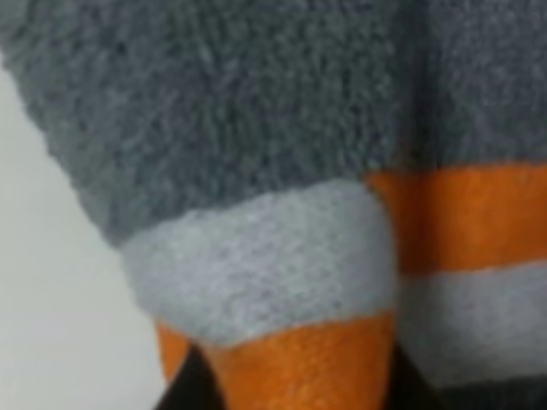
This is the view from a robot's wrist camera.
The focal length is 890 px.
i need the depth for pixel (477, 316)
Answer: Roughly 0.141 m.
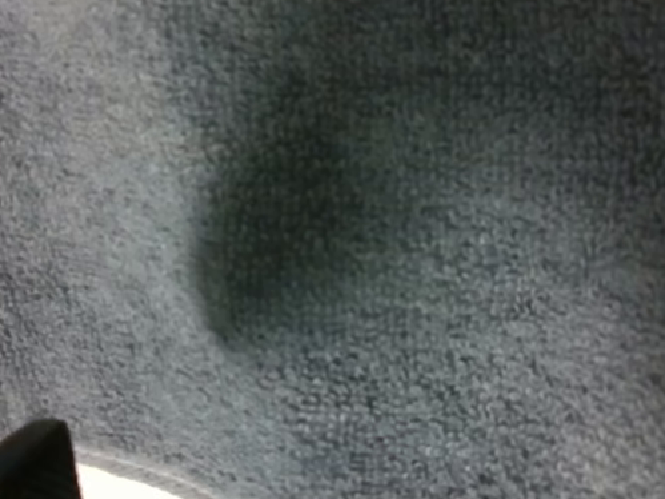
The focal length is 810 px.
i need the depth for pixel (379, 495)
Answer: Roughly 0.146 m.
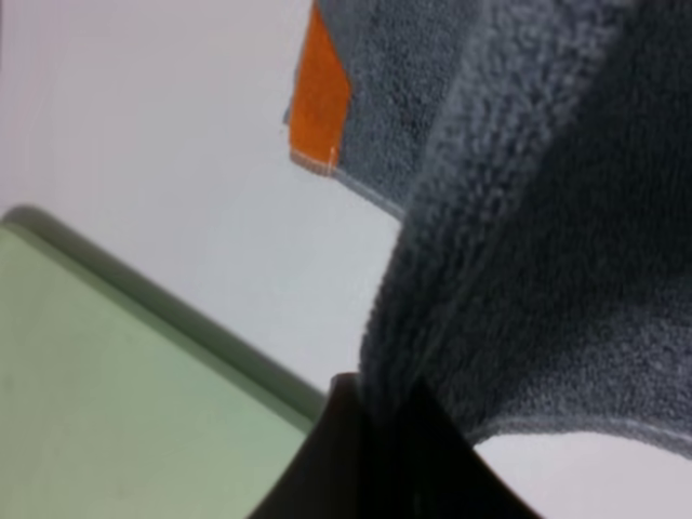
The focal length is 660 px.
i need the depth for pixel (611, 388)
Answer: Roughly 0.184 m.
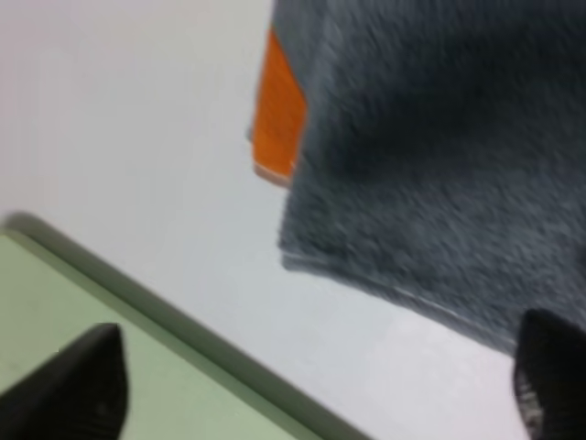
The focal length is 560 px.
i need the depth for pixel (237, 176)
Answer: Roughly 0.224 m.
